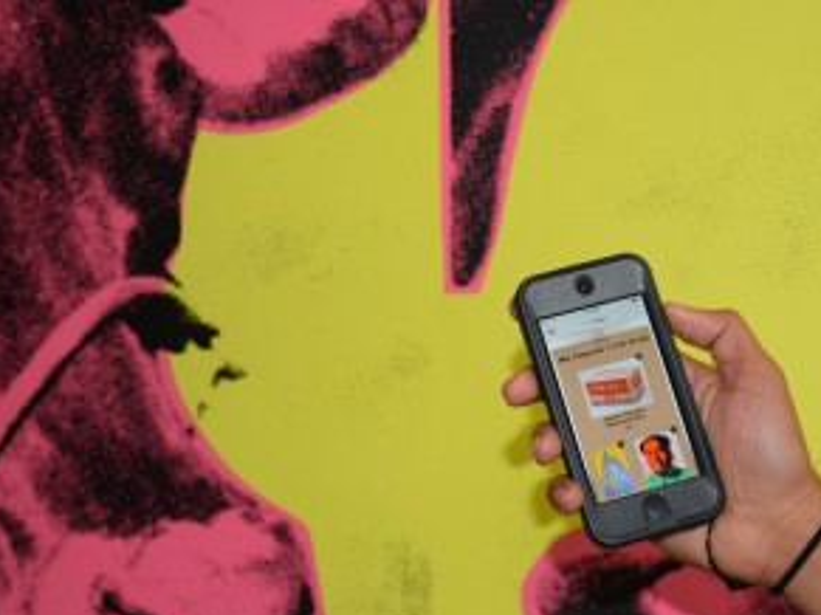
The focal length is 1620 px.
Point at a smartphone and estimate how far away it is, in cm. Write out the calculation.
Location: (619, 399)
Edges: (574, 266), (667, 531)
Size in pixels = sqrt((667 - 574)^2 + (531 - 266)^2) = 281 px
Physical size: about 13.1 cm
Depth = focal length * physical size / size in pixels = 1620 * 13.1 / 281 = 75.5 cm
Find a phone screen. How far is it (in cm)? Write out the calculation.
Location: (619, 399)
Edges: (588, 308), (650, 489)
Size in pixels = sqrt((650 - 588)^2 + (489 - 308)^2) = 191 px
Physical size: about 8.9 cm
Depth = focal length * physical size / size in pixels = 1620 * 8.9 / 191 = 75.5 cm
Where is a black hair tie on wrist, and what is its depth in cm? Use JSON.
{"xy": [813, 543], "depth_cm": 74.2}
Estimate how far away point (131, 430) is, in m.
0.901
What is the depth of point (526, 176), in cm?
87.1
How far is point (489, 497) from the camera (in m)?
0.871
